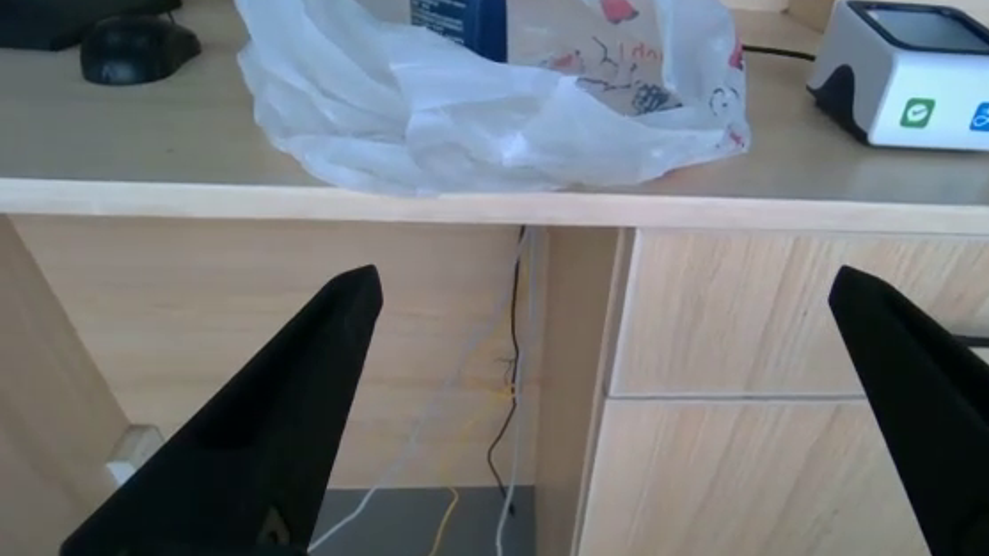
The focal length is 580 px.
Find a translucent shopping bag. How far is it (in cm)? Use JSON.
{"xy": [498, 84], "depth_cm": 20.0}
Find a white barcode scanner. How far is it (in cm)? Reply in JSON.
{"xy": [920, 75], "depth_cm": 33.7}
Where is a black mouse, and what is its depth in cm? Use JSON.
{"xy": [130, 43], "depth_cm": 38.0}
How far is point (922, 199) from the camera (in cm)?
29.6
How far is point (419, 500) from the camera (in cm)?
112.5
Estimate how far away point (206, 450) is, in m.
0.078
